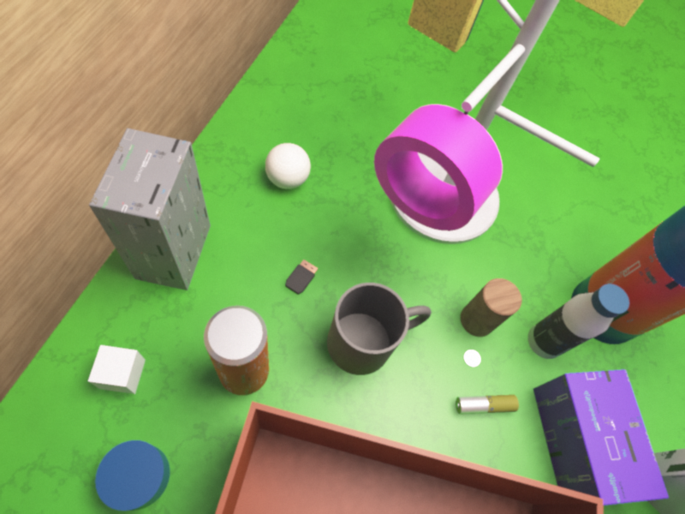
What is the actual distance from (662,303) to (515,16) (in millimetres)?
314

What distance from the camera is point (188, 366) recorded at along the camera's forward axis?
1.773 ft

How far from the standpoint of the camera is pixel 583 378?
1.667 ft

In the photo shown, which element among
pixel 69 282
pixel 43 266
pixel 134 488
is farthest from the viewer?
pixel 69 282

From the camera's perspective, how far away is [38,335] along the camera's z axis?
82.4 cm

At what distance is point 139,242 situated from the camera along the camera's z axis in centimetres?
48.3

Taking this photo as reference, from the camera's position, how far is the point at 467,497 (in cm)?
51.2

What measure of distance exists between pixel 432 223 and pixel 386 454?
0.716 feet

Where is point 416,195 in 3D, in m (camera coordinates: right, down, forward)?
(0.072, -0.060, 0.492)

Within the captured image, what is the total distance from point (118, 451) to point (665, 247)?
546mm

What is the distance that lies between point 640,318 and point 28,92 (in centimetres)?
74.6

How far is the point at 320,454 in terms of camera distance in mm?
514

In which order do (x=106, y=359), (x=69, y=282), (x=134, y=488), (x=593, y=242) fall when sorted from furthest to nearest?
(x=69, y=282)
(x=593, y=242)
(x=106, y=359)
(x=134, y=488)

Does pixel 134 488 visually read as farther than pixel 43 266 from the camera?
No

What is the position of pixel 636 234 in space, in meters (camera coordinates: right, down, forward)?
(0.402, -0.031, 0.688)

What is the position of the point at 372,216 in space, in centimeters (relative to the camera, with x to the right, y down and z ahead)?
(3.8, -5.3, 65.1)

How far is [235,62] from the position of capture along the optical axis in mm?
1099

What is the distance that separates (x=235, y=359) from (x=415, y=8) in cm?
37.6

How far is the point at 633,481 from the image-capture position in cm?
46.8

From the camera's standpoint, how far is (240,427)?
1.703ft

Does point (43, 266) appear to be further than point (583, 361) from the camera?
Yes

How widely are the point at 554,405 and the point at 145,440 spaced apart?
0.42 meters

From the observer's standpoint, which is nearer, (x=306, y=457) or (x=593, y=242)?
(x=306, y=457)
